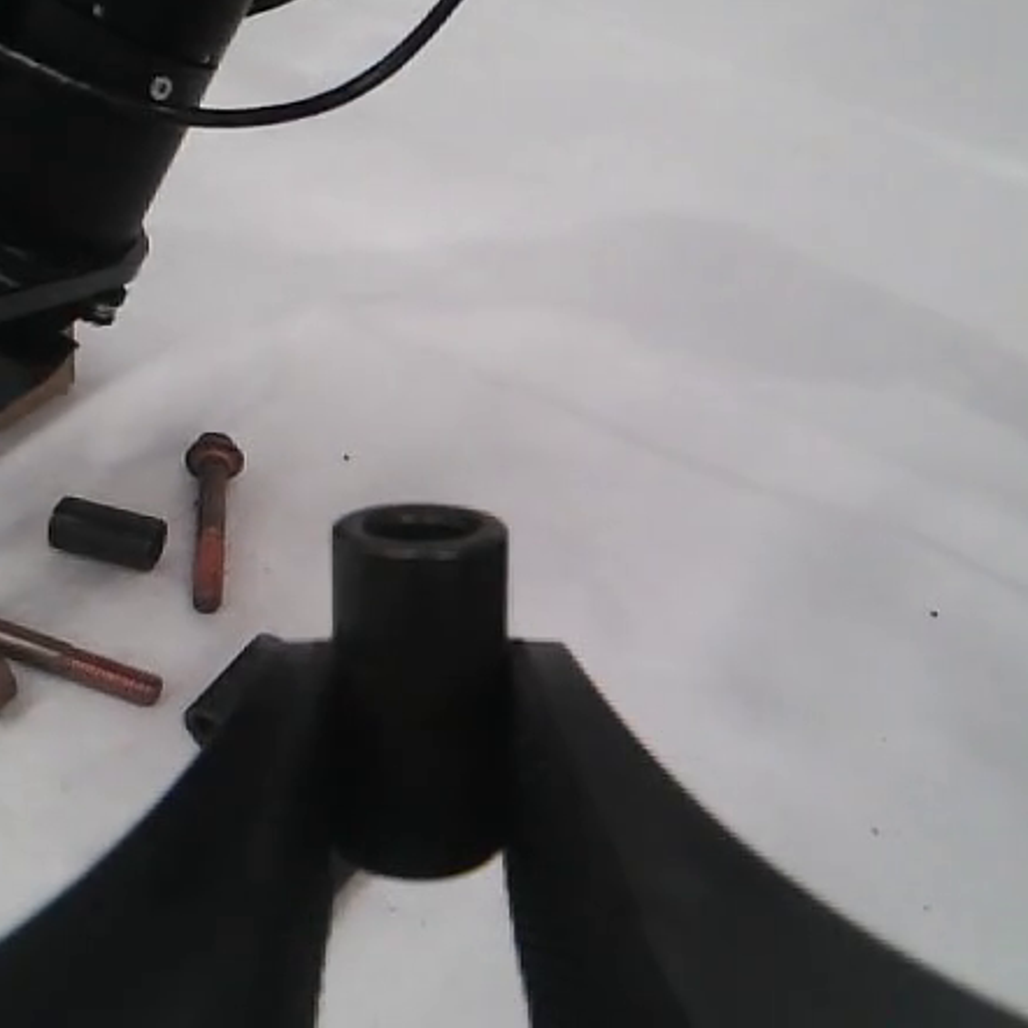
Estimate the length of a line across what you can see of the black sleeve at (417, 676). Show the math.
True span: about 3.7 cm
Opposite edges: (417, 503), (417, 877)
Span in the image = 877 - 503 = 374 px
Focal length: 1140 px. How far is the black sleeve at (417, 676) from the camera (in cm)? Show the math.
Distance = focal length * true span / span in the image = 1140 * 3.7 / 374 = 11.3 cm
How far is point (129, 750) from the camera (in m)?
0.320
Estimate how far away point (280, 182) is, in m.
0.601
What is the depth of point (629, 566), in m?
0.403
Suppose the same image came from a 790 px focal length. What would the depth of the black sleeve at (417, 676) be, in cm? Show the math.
Distance = focal length * true span / span in the image = 790 * 3.7 / 374 = 7.8 cm
